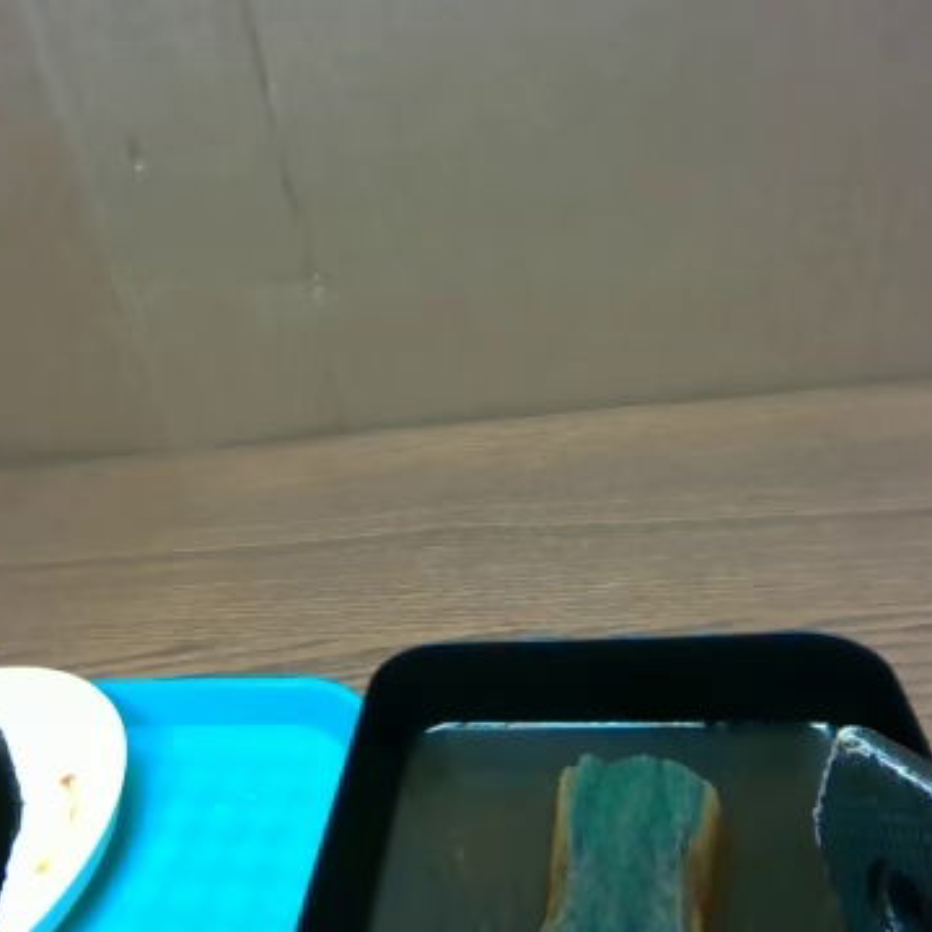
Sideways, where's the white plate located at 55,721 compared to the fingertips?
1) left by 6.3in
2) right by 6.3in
1
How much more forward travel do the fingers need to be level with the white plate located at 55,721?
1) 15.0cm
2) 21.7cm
2
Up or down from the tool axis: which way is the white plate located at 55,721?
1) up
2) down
2
